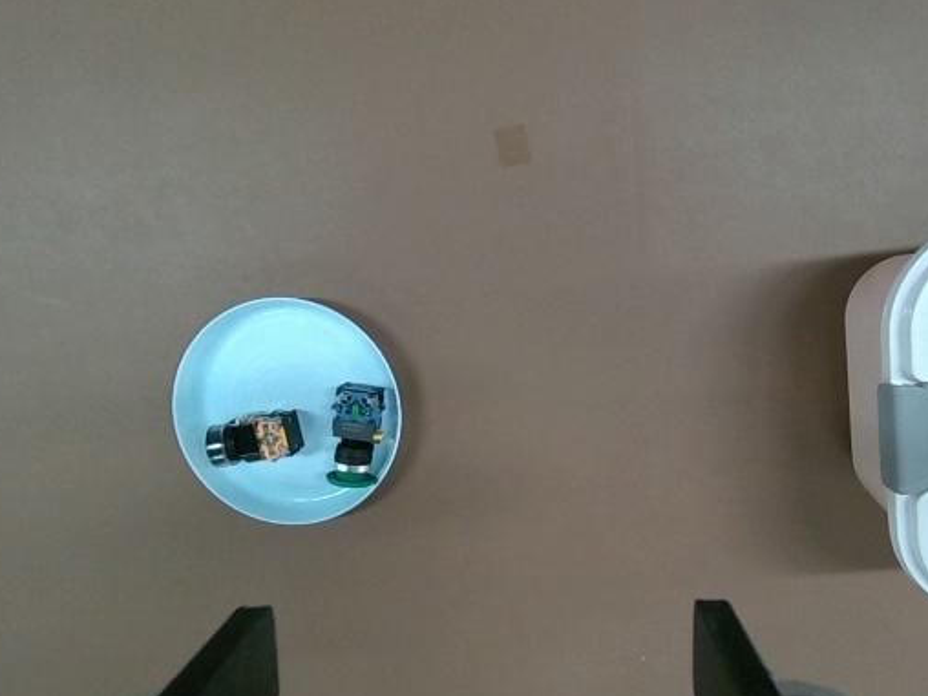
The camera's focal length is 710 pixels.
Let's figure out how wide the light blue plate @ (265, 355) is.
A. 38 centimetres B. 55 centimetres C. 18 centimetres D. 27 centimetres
C
